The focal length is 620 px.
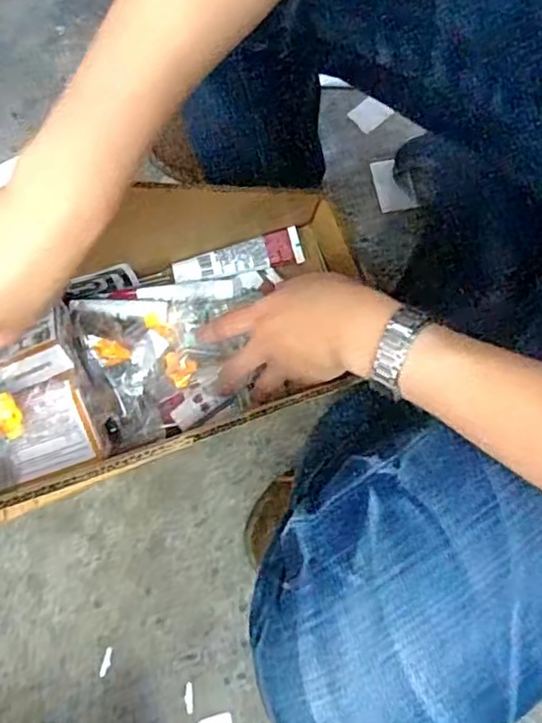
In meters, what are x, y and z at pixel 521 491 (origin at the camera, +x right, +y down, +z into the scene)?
(0.123, 0.060, 0.328)

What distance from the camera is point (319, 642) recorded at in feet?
0.983

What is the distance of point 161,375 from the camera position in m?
0.513

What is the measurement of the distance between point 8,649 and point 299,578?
1.850 feet

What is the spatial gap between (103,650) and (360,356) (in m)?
0.554

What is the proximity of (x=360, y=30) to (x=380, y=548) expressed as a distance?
0.348 metres

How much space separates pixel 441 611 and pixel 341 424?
137 mm

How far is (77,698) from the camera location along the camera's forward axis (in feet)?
2.445

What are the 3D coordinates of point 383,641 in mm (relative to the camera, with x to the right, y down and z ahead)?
(48, 117, 296)

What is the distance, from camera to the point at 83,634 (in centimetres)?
74.5

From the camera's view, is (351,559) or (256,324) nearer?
(351,559)

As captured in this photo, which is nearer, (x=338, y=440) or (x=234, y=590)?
(x=338, y=440)

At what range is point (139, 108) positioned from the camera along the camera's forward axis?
26.0 centimetres

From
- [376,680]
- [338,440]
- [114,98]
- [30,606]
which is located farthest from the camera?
[30,606]

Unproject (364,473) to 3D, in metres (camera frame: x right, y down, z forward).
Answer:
(0.050, 0.058, 0.360)

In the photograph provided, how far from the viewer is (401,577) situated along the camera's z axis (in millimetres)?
305

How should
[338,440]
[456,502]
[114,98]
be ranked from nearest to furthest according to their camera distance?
[114,98], [456,502], [338,440]

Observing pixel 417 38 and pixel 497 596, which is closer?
pixel 497 596

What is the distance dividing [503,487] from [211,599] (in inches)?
20.18

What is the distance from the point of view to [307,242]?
543mm

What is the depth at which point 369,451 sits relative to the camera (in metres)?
0.378

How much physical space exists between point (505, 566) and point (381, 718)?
8.4 centimetres

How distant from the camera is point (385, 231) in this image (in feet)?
2.571
